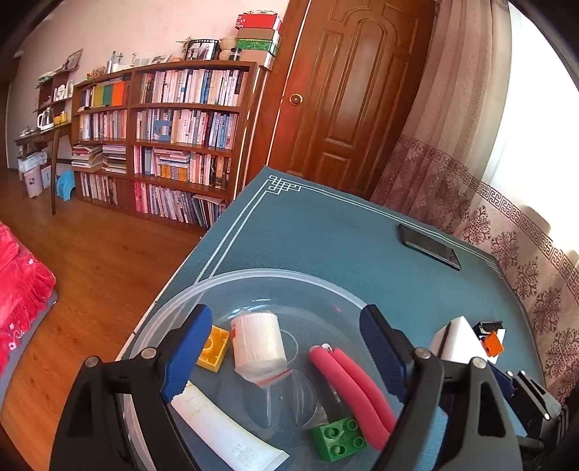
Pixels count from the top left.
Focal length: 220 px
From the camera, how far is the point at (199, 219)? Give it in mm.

The depth is 1379 mm.

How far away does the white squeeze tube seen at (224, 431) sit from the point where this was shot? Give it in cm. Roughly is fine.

10 cm from the camera.

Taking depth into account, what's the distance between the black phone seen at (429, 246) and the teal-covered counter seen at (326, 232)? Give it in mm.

Close to 234 mm.

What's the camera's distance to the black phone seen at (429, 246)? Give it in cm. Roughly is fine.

About 39 cm.

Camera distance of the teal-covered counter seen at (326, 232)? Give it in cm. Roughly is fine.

Maybe 35 cm.

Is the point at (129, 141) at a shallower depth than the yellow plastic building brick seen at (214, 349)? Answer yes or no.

No.

